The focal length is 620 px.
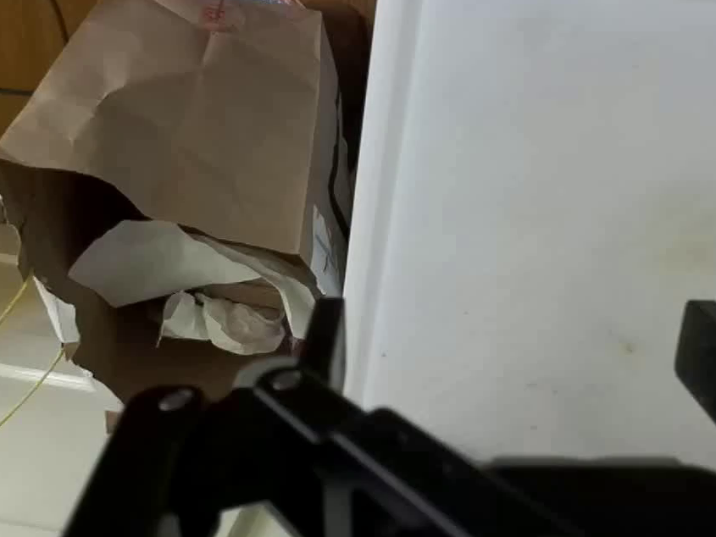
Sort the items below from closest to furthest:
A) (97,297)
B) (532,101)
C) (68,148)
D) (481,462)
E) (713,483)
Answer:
1. (713,483)
2. (532,101)
3. (481,462)
4. (68,148)
5. (97,297)

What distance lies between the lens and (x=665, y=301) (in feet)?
1.046

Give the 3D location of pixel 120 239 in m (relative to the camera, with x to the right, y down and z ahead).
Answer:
(-0.226, -0.028, 0.609)

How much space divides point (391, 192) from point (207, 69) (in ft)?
0.995

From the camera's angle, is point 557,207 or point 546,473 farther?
point 557,207

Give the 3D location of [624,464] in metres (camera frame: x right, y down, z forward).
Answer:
(0.042, 0.031, 0.096)

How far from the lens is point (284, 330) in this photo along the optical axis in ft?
2.204

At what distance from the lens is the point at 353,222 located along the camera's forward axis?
13.28 inches

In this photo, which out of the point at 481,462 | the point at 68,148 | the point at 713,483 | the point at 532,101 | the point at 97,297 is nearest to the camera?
the point at 713,483

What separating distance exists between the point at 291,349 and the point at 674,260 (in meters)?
0.426

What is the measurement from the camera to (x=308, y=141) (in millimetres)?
537

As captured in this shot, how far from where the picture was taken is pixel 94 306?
2.059ft

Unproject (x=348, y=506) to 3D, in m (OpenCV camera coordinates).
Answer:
(-0.001, 0.037, 0.098)

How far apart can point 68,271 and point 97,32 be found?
0.220m

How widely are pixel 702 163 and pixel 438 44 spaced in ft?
0.455

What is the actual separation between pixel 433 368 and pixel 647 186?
15.4cm

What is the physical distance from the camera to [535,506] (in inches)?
2.96

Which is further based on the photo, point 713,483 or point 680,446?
point 680,446

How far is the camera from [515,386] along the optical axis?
0.356 metres

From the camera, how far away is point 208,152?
51.8cm

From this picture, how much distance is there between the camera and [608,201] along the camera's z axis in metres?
0.305
